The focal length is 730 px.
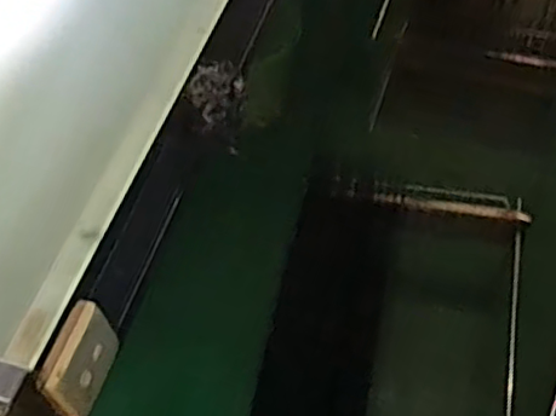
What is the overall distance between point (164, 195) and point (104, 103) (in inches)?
4.39

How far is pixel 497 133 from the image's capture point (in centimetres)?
146.2

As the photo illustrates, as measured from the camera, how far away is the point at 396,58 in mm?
1506

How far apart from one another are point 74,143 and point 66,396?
0.807ft

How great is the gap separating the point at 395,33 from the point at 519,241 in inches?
20.13

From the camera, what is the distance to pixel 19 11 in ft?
3.98

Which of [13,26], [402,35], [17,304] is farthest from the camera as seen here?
[402,35]

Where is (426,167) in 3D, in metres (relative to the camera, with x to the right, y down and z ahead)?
(0.301, -0.082, 1.474)

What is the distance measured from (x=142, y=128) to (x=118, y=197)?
82 mm

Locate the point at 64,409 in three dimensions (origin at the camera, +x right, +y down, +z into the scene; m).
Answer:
(-0.180, 0.171, 0.617)

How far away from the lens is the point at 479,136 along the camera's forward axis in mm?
1472

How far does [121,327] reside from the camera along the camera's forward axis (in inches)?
29.34

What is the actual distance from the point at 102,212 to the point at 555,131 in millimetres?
1037

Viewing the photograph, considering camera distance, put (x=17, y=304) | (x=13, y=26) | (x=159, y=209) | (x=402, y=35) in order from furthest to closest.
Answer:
(x=402, y=35), (x=13, y=26), (x=159, y=209), (x=17, y=304)

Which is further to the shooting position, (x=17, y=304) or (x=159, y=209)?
(x=159, y=209)

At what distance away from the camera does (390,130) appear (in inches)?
59.36

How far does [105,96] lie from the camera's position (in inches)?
30.06

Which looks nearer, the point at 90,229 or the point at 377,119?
the point at 90,229

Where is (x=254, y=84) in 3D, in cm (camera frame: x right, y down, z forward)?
(-4.7, -25.4, 150.8)

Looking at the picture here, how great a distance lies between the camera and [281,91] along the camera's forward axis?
4.989ft

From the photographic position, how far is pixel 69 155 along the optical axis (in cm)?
71.2

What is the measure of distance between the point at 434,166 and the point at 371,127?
153 millimetres
